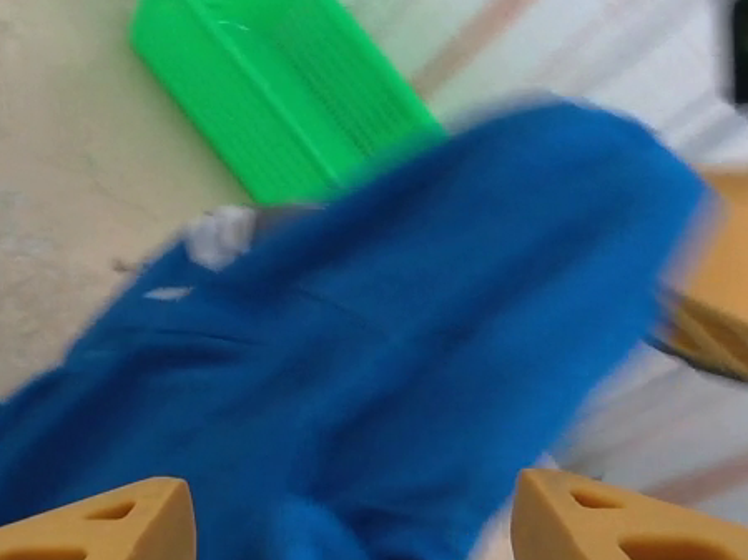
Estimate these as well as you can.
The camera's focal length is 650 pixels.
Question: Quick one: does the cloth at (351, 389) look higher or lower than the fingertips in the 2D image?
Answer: higher

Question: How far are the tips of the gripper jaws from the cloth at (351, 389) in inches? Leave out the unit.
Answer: 1.9

